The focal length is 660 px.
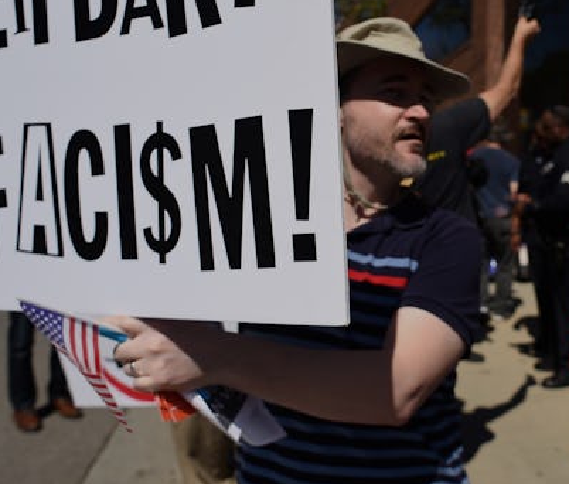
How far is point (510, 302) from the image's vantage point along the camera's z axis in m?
6.79

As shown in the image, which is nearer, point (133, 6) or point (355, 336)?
point (133, 6)

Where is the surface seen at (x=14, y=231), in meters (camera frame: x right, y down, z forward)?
(-0.50, -0.02, 1.24)

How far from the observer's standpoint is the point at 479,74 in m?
14.0

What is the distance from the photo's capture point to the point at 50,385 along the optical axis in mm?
4936

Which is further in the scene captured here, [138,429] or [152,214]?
[138,429]

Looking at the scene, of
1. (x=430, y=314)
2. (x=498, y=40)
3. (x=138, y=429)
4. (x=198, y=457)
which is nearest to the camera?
(x=430, y=314)

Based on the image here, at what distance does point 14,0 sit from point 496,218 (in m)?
5.89

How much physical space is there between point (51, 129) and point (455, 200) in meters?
2.89

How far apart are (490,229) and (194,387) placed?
583 centimetres

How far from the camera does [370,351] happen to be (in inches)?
48.0

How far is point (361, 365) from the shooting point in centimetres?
119

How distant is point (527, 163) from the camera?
5.43 meters

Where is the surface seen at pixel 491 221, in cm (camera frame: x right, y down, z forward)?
(206, -21, 647)

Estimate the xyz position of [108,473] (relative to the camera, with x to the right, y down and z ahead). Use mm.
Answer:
(-1030, 1349, 4027)

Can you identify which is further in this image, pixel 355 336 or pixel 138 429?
pixel 138 429

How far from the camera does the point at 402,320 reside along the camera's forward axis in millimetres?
1234

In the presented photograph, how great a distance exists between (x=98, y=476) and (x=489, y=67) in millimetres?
11872

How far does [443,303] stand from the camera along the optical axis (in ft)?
4.12

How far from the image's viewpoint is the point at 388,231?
4.62 ft

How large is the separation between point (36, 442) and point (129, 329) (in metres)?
3.69

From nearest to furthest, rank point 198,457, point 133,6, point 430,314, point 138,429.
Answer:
1. point 133,6
2. point 430,314
3. point 198,457
4. point 138,429

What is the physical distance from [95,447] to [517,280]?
21.4ft
